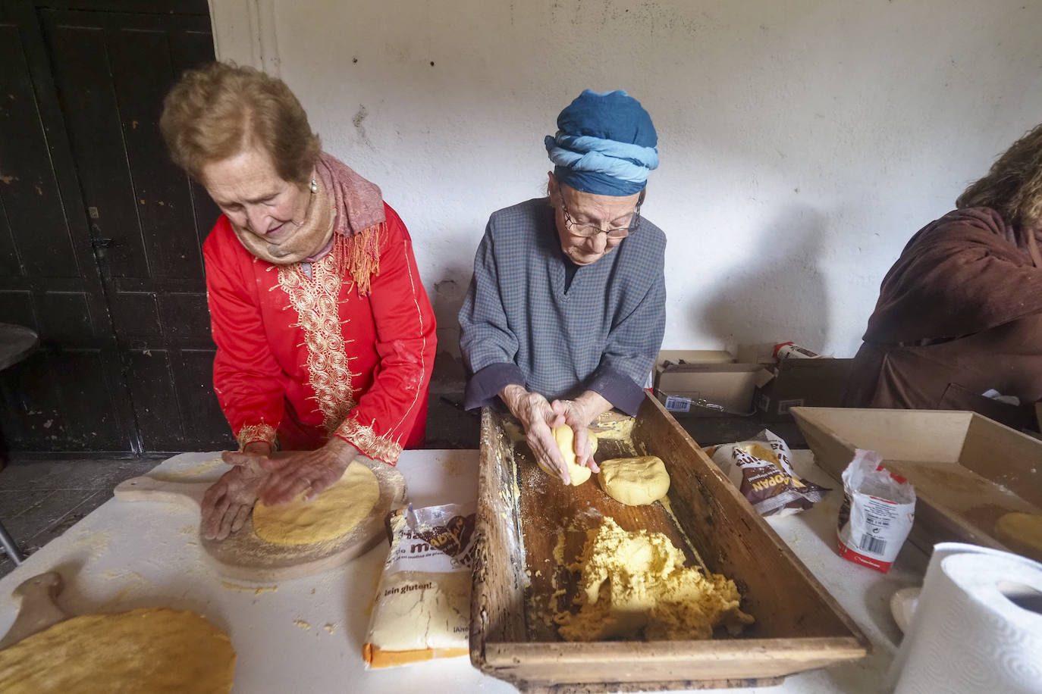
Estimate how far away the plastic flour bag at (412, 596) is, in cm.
85.7
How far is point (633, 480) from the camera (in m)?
1.221
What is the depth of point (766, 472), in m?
1.170
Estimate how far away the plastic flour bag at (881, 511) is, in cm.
99.5
